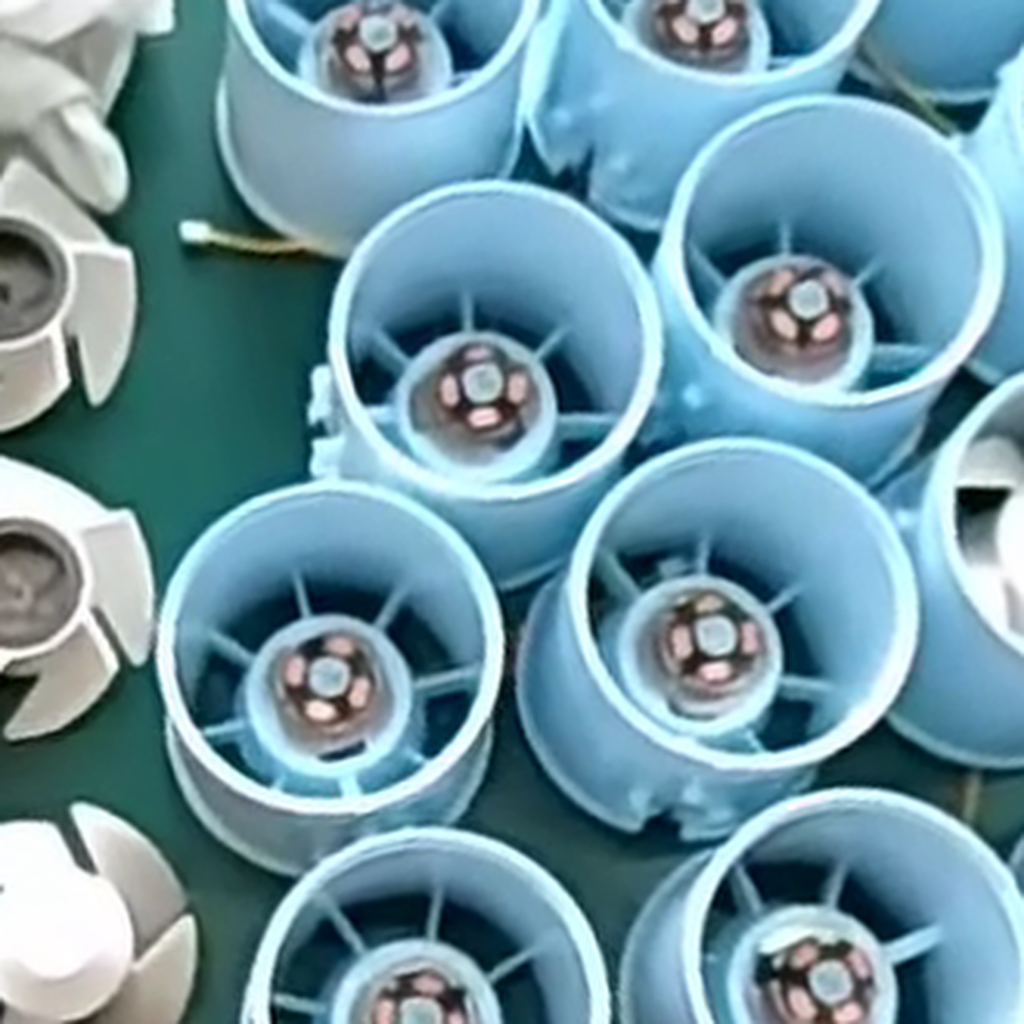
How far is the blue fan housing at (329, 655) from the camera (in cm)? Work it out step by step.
Edge pixels: (299, 484), (299, 875)
Actual size ~ 6.5 cm
Apparent size = 875 - 484 = 391 px
Focal length ~ 2210 px
Depth = focal length * actual size / apparent size = 2210 * 6.5 / 391 = 36.7 cm
